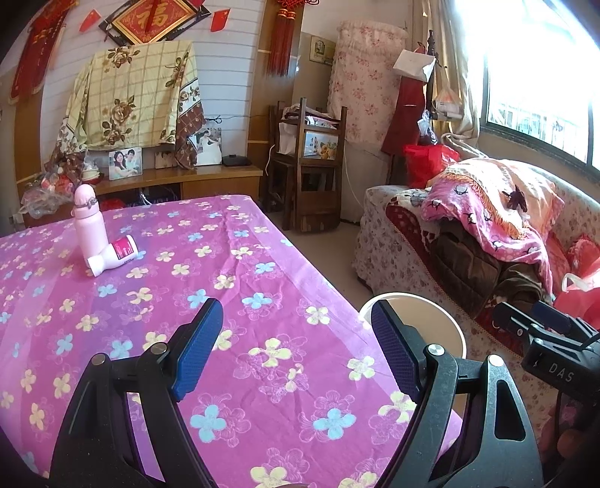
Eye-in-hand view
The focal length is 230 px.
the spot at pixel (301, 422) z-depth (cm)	18.5
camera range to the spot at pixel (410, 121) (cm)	117.7
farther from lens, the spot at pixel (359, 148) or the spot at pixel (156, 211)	spot at pixel (359, 148)
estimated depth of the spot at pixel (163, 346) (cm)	7.1
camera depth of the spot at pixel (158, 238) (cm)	47.7
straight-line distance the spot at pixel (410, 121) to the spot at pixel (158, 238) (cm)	147.0
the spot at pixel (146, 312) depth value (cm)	28.3
